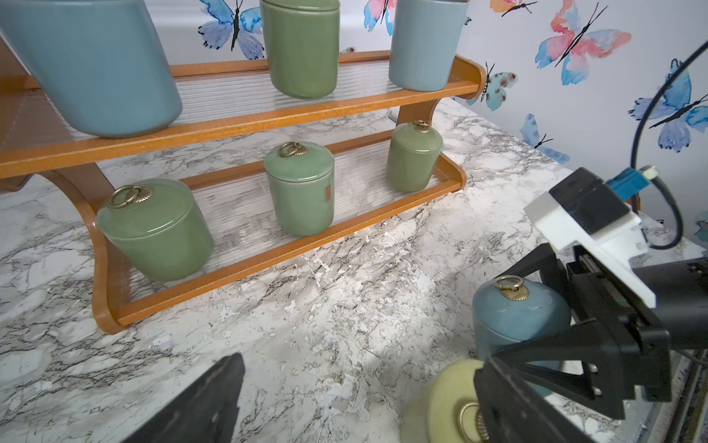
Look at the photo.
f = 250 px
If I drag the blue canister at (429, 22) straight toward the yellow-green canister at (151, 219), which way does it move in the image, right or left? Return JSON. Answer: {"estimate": "left"}
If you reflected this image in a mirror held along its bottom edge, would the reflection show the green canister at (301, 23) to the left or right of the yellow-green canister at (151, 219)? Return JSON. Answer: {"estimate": "right"}
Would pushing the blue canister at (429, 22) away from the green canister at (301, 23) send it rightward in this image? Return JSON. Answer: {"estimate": "yes"}
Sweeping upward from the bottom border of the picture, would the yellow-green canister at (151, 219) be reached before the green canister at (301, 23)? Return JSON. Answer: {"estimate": "yes"}
